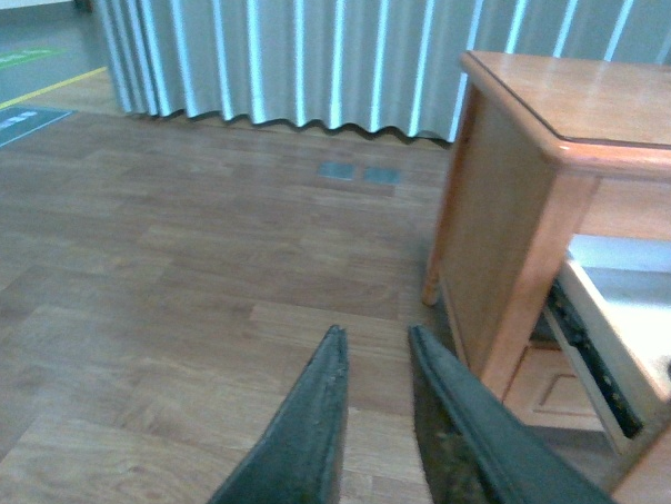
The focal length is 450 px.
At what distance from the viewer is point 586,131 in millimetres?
391

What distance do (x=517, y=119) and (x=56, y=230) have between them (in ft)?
3.970

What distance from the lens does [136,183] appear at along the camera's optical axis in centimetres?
148.4

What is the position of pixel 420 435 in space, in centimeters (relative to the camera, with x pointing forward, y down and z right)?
(9.1, 3.8, 1.7)

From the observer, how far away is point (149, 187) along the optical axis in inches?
57.30

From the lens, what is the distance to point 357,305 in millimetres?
996

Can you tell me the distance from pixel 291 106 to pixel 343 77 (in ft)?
0.865

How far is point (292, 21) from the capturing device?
172.9 centimetres

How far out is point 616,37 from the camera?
145.6 centimetres

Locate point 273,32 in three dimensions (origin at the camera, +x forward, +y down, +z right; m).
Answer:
(1.764, -0.873, -0.246)

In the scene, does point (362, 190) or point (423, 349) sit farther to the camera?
point (362, 190)

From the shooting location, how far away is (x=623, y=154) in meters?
0.372

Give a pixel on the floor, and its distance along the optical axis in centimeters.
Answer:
(141,316), 92.6 centimeters

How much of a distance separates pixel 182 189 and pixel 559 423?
1.251 m

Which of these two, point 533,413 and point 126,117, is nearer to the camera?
point 533,413

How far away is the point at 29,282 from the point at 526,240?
1059mm

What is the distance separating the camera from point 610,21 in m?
1.444

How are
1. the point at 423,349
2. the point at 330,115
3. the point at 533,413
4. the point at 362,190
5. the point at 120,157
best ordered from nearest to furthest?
the point at 423,349
the point at 533,413
the point at 362,190
the point at 120,157
the point at 330,115
